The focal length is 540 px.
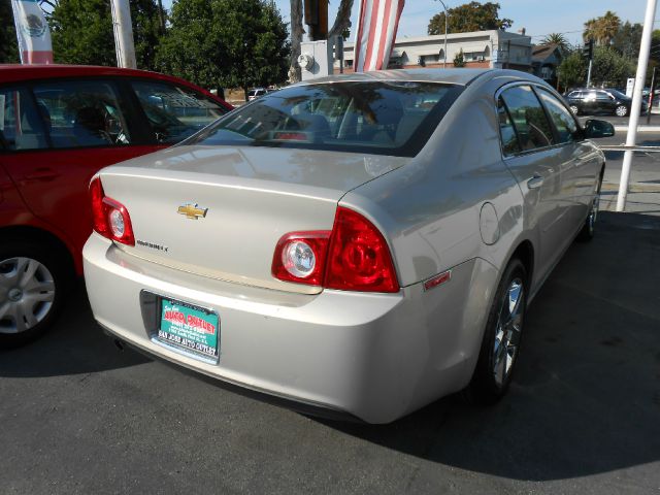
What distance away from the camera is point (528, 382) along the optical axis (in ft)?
9.45

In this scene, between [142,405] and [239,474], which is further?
[142,405]

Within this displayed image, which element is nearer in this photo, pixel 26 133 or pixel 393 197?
pixel 393 197

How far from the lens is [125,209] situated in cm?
243

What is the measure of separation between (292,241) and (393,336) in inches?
18.9

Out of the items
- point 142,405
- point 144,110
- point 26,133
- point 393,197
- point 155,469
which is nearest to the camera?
point 393,197

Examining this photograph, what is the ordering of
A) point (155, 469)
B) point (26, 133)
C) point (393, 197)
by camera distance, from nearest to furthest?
point (393, 197)
point (155, 469)
point (26, 133)

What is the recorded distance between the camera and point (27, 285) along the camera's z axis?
10.7ft

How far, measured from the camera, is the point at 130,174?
2.36 meters

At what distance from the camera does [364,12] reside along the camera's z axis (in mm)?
7512

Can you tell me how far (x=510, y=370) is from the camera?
8.99 ft

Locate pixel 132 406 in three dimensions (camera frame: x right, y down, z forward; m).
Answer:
(-0.97, 0.79, 2.68)

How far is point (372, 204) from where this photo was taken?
1.82 metres

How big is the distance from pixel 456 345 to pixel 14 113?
2.92 metres

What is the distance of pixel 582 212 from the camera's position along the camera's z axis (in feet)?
14.6

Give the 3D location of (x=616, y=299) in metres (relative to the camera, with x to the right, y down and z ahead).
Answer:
(2.11, 0.38, 4.02)

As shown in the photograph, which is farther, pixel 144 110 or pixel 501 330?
pixel 144 110

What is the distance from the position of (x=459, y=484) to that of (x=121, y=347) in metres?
1.63

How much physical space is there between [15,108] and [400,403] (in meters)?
2.91

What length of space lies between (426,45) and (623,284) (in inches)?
2250

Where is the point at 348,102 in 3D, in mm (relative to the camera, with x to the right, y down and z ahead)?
(95, -760, 2854)

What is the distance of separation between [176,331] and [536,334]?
2.31 meters

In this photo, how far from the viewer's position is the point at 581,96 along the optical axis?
29.5m
